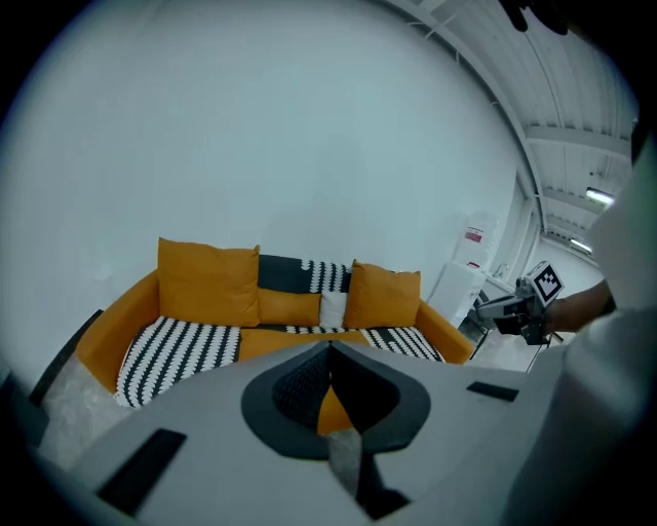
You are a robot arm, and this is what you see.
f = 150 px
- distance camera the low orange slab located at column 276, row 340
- 52.6 centimeters
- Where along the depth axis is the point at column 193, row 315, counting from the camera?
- 55.2 centimeters
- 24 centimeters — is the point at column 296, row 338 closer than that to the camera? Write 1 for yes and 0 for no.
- 0
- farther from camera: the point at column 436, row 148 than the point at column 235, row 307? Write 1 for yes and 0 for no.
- 1
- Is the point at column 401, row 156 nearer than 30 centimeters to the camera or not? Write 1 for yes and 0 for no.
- 0
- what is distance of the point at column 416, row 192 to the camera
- 88.3 centimeters
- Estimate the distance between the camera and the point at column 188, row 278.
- 53.0 centimeters
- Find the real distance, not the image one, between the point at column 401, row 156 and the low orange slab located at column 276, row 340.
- 115.7 centimeters
